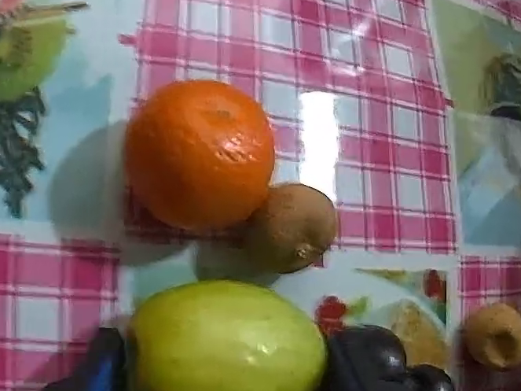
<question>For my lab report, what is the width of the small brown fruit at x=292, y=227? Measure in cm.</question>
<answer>2.1 centimetres</answer>
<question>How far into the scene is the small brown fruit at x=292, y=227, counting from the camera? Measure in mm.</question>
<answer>122 millimetres</answer>
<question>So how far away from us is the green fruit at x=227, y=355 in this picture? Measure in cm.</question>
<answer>10.0 centimetres</answer>
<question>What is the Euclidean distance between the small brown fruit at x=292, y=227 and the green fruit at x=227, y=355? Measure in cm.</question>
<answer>3.8 centimetres</answer>
